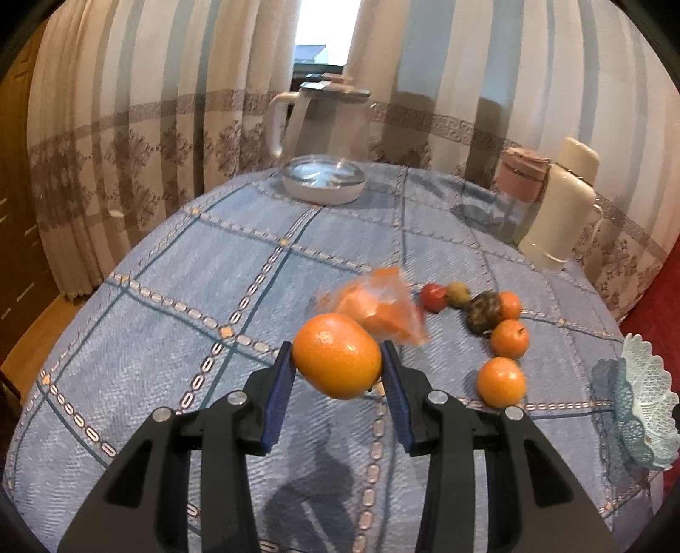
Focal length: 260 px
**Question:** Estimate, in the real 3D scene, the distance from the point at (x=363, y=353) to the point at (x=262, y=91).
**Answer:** Roughly 60.1 centimetres.

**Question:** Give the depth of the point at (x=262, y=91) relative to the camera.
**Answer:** Roughly 45.4 centimetres.

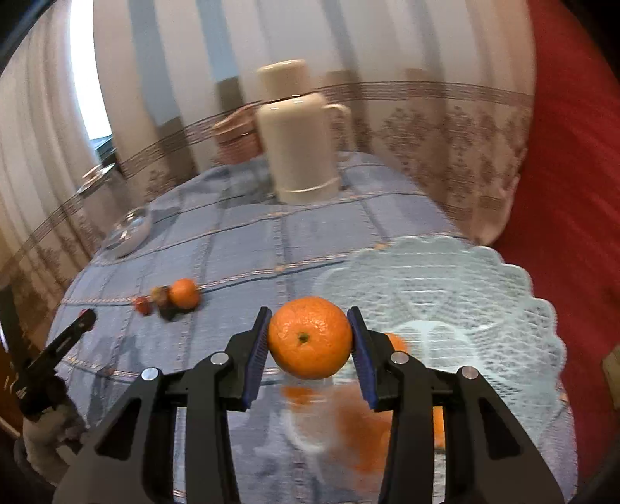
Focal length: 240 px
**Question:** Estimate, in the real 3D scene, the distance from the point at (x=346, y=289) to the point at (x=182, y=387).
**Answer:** Roughly 15.9 centimetres.

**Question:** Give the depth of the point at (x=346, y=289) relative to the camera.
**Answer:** Roughly 20.3 centimetres.

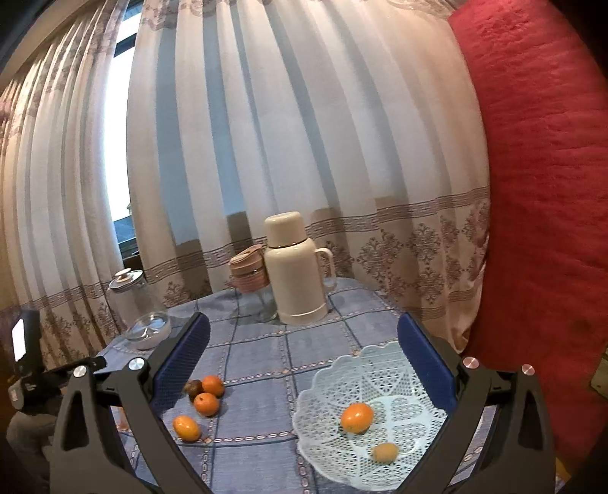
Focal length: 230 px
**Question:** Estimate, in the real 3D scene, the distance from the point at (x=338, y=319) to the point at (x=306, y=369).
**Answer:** Roughly 16.1 centimetres.

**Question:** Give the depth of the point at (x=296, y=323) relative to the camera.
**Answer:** Roughly 51.3 centimetres.

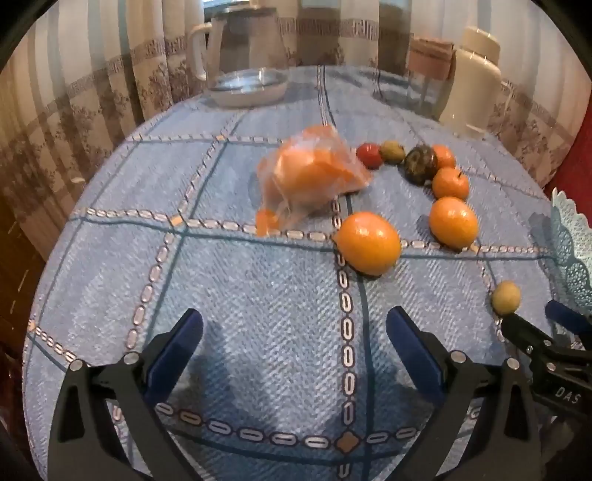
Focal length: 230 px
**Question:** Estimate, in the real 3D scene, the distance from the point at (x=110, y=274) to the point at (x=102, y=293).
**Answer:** Roughly 1.6 centimetres.

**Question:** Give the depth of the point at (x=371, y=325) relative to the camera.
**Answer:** Roughly 12.1 centimetres.

